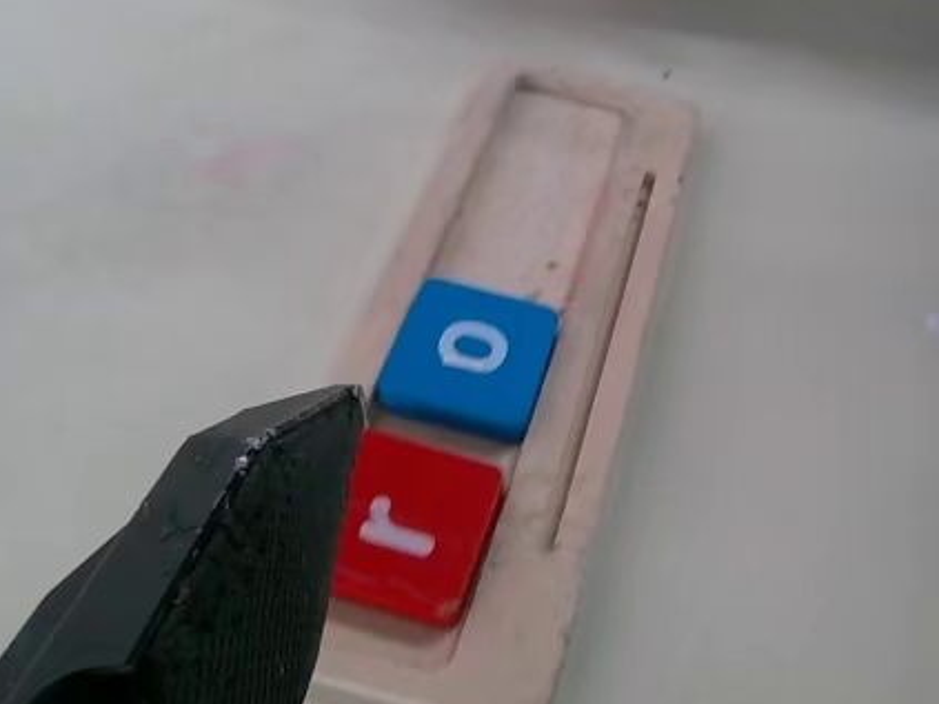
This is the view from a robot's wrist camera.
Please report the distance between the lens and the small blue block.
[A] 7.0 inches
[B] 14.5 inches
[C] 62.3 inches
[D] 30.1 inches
A
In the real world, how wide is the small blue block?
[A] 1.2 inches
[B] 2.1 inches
A
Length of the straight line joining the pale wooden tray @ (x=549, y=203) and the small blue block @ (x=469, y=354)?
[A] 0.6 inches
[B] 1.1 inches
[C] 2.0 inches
C
